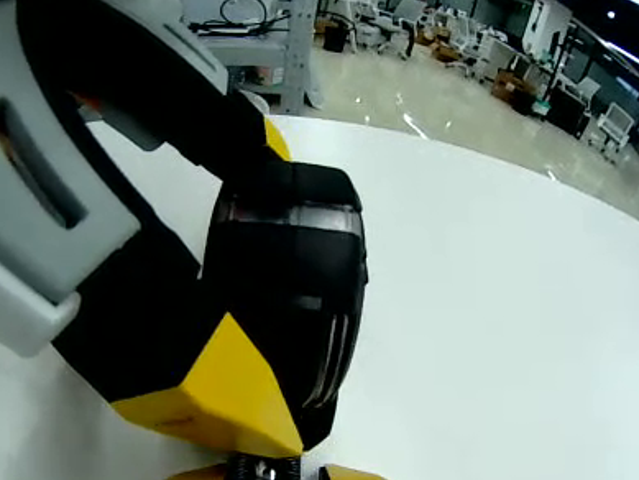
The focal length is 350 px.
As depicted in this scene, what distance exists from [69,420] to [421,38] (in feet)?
18.626

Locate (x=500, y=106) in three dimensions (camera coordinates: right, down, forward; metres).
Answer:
(2.126, -1.655, 3.511)

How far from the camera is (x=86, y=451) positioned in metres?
0.100

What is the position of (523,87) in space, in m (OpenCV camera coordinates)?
(2.493, -1.965, 3.456)

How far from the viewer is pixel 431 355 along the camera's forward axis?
0.537ft

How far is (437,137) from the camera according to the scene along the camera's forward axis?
233.0cm

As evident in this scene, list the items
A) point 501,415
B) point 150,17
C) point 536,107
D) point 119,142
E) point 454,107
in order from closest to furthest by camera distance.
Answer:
point 150,17
point 501,415
point 119,142
point 454,107
point 536,107

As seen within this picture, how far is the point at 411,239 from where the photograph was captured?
225 mm

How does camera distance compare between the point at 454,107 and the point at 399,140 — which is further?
the point at 454,107

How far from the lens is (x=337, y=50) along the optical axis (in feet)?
11.716

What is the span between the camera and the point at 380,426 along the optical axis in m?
0.133

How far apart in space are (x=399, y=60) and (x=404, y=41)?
399 mm

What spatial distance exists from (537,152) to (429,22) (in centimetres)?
289.4

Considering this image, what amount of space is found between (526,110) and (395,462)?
180.02 inches

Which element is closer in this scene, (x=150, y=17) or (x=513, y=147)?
(x=150, y=17)

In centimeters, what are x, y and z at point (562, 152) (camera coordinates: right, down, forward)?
(263.6, -108.0, 304.0)

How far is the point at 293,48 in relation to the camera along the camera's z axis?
2.199 feet

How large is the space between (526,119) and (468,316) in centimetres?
437.7

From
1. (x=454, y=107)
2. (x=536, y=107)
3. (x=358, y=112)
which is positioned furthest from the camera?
(x=536, y=107)

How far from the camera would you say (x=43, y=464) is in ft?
0.290

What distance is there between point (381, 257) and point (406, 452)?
0.372ft

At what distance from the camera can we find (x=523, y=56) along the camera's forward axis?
349.0 cm
